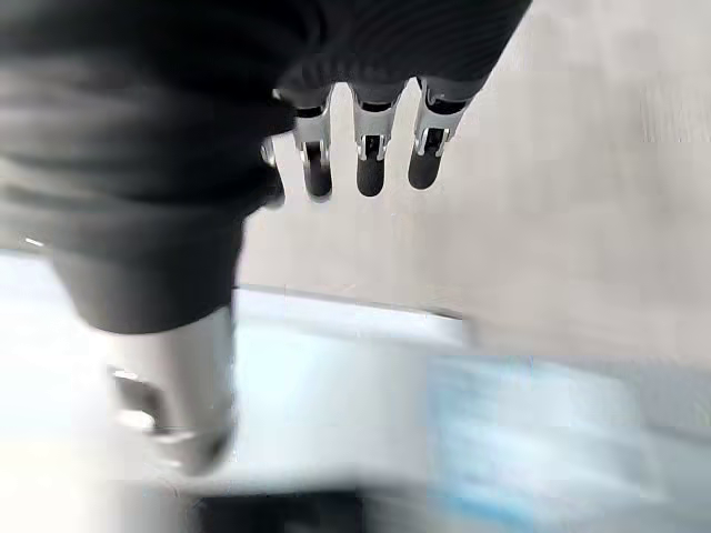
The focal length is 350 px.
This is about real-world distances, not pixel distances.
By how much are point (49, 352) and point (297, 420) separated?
0.476 ft

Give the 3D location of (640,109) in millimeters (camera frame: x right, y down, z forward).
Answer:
(516, -295, 590)

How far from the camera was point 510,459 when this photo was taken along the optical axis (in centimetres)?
20.9

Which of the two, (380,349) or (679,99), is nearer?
(380,349)

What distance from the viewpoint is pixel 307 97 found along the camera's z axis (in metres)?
0.09

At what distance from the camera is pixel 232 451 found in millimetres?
141

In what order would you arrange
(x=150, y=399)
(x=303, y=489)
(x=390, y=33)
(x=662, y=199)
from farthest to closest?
1. (x=662, y=199)
2. (x=303, y=489)
3. (x=150, y=399)
4. (x=390, y=33)

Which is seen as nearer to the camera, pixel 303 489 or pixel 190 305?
pixel 190 305

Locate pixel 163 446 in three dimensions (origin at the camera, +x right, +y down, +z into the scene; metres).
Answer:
(-0.054, 0.052, 0.109)

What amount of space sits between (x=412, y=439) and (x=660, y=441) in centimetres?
30.5

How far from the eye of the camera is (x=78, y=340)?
196mm

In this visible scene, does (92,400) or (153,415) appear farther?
(92,400)

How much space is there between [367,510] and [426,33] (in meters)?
0.17

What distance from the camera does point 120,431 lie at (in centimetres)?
16.1

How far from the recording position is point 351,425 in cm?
15.9

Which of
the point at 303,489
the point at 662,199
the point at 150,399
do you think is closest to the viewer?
the point at 150,399

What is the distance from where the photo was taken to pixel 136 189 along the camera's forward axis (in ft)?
0.15

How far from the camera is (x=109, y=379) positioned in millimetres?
179

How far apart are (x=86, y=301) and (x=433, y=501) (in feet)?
0.59

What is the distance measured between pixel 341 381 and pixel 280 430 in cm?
3.5

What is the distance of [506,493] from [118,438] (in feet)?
0.68

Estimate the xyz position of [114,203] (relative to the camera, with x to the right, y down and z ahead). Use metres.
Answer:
(-0.030, -0.010, 0.046)

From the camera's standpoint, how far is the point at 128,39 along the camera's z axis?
0.04 m
